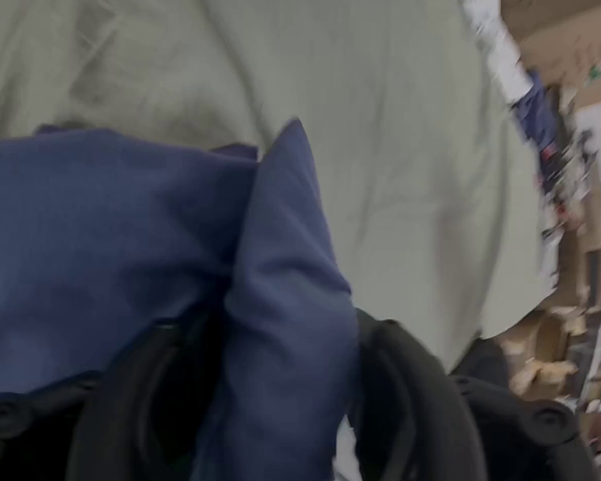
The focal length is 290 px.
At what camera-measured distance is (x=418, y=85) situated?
0.259 m

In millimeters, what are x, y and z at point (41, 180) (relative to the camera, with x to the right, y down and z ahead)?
(-106, -19, 85)

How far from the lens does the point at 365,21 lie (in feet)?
0.710

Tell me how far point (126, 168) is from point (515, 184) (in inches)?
23.72

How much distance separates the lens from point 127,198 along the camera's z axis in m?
0.104

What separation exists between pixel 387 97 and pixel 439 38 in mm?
207

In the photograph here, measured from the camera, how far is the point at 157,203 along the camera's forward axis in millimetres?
110

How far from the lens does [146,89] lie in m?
0.122

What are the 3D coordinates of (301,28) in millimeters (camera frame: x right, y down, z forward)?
(3, -156, 175)

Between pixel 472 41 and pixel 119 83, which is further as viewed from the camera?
pixel 472 41

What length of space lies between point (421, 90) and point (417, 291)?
0.205 m

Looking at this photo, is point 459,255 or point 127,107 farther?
point 459,255

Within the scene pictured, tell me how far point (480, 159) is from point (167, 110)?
391 millimetres

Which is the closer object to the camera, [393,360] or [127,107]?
[393,360]

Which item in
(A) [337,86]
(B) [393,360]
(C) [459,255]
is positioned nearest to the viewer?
(B) [393,360]

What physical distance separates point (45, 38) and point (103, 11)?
0.124 feet

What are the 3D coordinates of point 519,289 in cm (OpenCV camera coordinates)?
(43.9, 11.9, 48.1)

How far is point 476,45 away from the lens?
404 mm

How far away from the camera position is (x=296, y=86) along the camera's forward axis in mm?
174

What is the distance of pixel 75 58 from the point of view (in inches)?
3.86

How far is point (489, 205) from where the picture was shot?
35.8cm

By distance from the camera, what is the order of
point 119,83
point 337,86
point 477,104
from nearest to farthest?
point 119,83 → point 337,86 → point 477,104

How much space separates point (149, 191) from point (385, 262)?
0.180m
